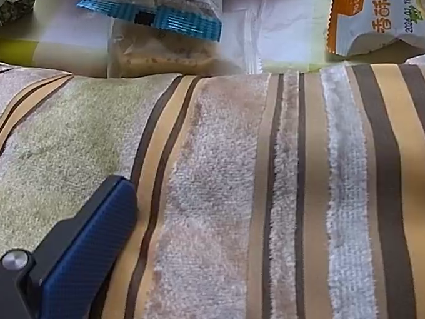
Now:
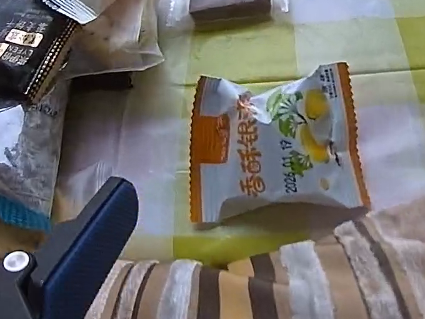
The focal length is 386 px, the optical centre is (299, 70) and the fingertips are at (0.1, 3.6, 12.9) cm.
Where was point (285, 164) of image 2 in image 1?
[406, 12]
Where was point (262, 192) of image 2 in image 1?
[389, 29]
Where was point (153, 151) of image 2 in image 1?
[293, 7]
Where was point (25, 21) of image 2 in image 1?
out of view
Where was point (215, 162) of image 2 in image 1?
[348, 14]
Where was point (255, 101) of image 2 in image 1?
out of view
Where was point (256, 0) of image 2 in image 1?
out of view
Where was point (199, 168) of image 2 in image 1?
[336, 16]
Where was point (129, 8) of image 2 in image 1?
out of view
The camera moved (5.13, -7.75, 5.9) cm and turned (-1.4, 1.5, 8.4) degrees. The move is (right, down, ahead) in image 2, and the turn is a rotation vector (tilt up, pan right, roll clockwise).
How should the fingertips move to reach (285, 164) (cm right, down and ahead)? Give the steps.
In image 1: (406, 12)
Lens distortion: small
Corrected for the turn = (406, 12) rotated by (1.4, -1.5, -8.4) degrees = (385, -12)
Disparity in y = -12 - 164 = -176 px
Pixels from centre = -12 - 70 = -82 px
Depth = (focal length · move down - pixels from centre · move ahead) / disparity = (386 · (-7.75) - (-82) · 5.9) / (-176) = (-2991.5 - (-483.8)) / (-176) = -2507.7 / (-176) = 14.2 cm
Right of the camera = (x - centre x) · depth / focal length = (285 - 299) · 14.2 / 386 = -0.5 cm
Down from the camera = (y - centre y) · depth / focal length = (164 - 70) · 14.2 / 386 = 3.5 cm
From the fingertips = (right, down, depth) - fingertips = (-0.5, 3.5, 14.2) - (0.1, 3.6, 12.9) = (-0.6, -0.1, 1.3) cm
Is that point where the fingertips would close? maybe
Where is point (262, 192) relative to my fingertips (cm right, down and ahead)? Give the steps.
In image 1: (389, 29)
Lens distortion: small
Corrected for the turn = (389, 29) rotated by (1.4, -1.5, -8.4) degrees = (371, 8)
Disparity in y = 8 - 192 = -184 px
Pixels from centre = 8 - 70 = -62 px
Depth = (focal length · move down - pixels from centre · move ahead) / disparity = (386 · (-7.75) - (-62) · 5.9) / (-184) = (-2991.5 - (-365.8)) / (-184) = -2625.7 / (-184) = 14.3 cm
Right of the camera ≈ -1.4 cm
Down from the camera ≈ 4.7 cm
From the fingertips = (right, down, depth) - fingertips = (-1.4, 4.7, 14.3) - (0.1, 3.6, 12.9) = (-1.5, 1.1, 1.4) cm
Is that point where the fingertips would close? maybe
